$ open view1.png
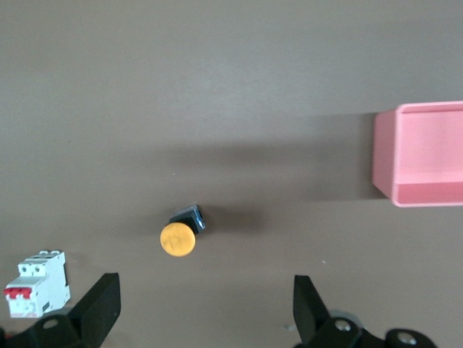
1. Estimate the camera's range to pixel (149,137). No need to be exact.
0.39 m or so.
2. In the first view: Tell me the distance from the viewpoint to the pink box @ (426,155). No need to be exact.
Its depth is about 0.38 m.
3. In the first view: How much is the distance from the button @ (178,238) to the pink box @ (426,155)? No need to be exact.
Looks like 0.33 m.
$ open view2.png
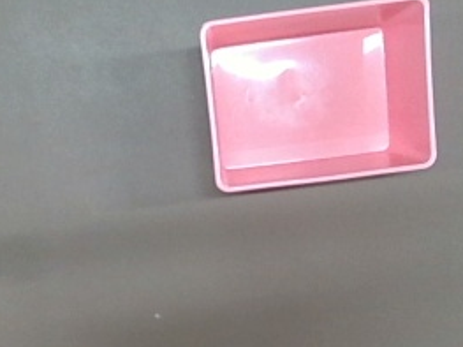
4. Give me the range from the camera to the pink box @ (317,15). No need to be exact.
It's roughly 0.47 m from the lens.
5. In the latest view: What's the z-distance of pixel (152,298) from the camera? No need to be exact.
0.53 m, roughly.
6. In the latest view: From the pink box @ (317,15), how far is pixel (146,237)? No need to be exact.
I get 0.20 m.
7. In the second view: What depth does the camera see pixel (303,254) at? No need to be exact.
About 0.53 m from the camera.
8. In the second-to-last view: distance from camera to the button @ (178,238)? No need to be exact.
0.33 m.
